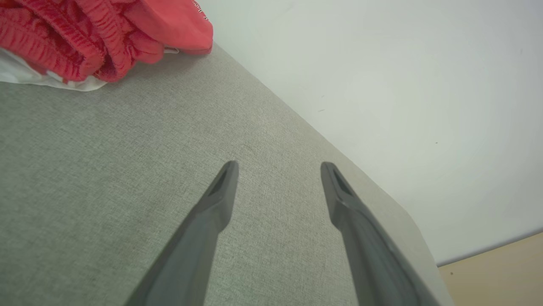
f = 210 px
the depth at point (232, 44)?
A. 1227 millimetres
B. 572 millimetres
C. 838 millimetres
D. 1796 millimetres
B
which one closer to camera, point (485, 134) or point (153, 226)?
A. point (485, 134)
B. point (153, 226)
B
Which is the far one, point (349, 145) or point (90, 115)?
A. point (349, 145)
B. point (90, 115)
A
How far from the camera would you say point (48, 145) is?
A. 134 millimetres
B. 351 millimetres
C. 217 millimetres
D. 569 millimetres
A
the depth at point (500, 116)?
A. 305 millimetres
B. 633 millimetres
B
